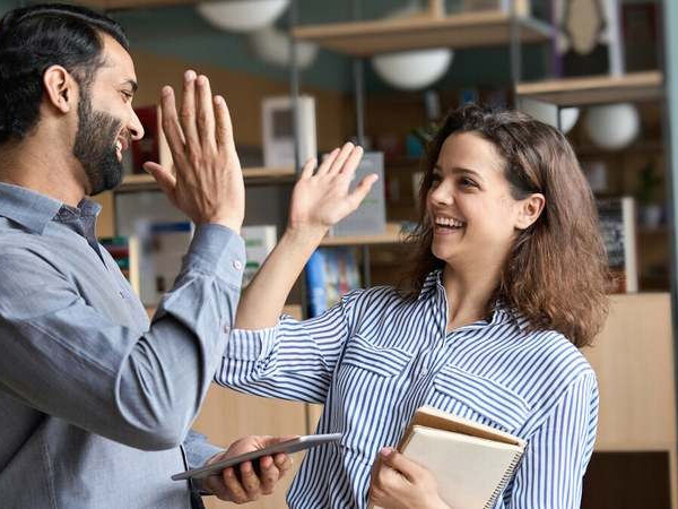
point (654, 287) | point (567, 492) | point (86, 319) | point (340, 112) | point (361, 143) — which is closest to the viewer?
point (86, 319)

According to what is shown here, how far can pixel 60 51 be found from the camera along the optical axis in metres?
1.07

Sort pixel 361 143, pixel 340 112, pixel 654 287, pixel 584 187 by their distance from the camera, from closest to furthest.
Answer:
pixel 584 187 → pixel 361 143 → pixel 654 287 → pixel 340 112

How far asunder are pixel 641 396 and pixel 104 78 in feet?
7.68

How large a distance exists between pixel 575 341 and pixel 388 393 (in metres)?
0.32

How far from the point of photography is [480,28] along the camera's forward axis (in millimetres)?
3057

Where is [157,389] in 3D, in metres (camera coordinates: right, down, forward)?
(-0.19, 0.14, 0.90)

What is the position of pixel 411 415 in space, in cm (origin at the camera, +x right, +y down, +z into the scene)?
(11, 24, 128)

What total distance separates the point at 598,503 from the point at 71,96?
280cm

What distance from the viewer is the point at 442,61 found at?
4584mm

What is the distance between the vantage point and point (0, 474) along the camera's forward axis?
3.35ft

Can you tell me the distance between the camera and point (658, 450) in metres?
3.00

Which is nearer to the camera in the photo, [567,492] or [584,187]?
[567,492]

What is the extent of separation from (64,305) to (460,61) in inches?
315

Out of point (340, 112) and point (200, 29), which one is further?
point (340, 112)

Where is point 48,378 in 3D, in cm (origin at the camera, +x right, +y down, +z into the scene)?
(-31, 13, 90)

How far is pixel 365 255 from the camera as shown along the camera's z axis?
3.18 meters

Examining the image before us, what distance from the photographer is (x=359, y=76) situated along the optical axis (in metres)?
3.29

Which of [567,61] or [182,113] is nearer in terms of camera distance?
[182,113]

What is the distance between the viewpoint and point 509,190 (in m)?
1.39

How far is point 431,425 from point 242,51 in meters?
6.25

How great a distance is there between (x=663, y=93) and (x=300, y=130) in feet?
4.35

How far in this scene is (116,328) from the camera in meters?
0.92
